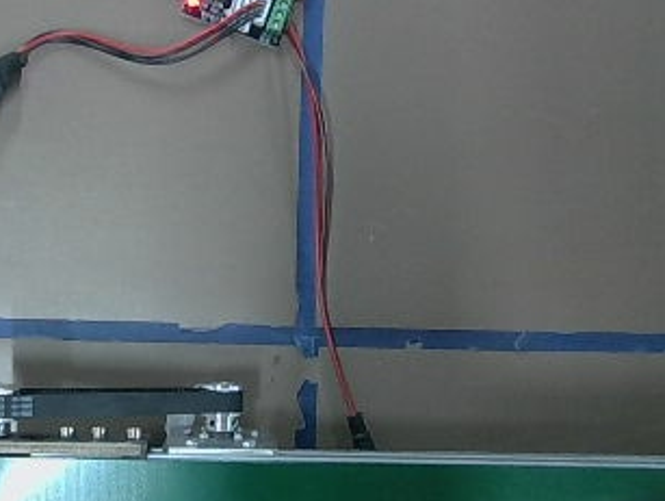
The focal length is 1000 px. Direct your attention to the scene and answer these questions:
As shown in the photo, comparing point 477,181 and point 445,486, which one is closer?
point 445,486

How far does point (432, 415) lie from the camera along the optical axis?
49.9 cm

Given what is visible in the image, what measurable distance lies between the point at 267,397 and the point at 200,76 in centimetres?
16.0

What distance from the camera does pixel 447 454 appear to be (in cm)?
43.7

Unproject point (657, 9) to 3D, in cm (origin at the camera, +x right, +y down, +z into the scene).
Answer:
(15.7, -11.6, 51.8)

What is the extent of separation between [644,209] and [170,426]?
256 mm

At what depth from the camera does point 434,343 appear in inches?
19.72

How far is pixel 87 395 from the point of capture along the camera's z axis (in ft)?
1.394

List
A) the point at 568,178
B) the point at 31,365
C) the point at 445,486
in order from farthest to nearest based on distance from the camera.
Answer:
the point at 568,178
the point at 31,365
the point at 445,486

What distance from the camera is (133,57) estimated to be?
482 millimetres

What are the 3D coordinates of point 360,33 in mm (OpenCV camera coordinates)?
(13, -105, 501)

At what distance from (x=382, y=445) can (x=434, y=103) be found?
0.170 m

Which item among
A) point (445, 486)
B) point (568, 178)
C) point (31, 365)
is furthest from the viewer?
point (568, 178)

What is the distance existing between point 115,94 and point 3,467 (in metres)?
0.188

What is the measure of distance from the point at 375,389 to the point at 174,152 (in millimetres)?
152

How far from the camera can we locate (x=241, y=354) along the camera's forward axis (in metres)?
0.489

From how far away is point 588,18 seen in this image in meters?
0.514

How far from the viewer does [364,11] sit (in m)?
0.502

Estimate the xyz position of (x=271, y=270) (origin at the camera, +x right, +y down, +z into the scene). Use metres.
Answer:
(-0.030, 0.010, 0.492)

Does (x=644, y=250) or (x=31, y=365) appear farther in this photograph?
(x=644, y=250)

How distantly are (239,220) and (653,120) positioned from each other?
8.20 inches

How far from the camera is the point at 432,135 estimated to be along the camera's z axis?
1.652ft

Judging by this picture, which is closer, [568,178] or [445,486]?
[445,486]
